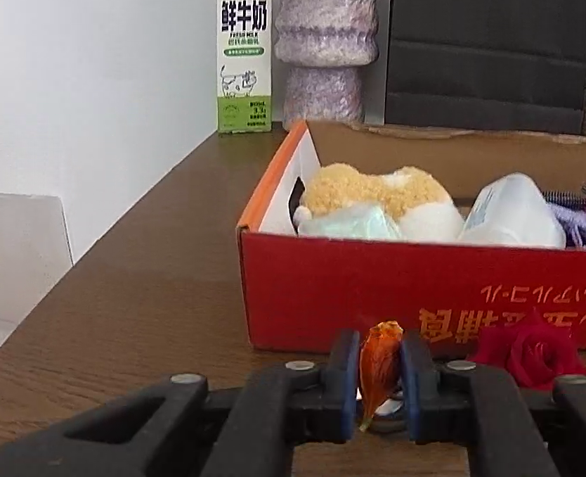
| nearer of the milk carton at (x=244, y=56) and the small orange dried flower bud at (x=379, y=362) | small orange dried flower bud |
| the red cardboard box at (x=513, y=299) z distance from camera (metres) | 0.242 |
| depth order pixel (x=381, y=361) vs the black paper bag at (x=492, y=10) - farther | black paper bag at (x=492, y=10) |
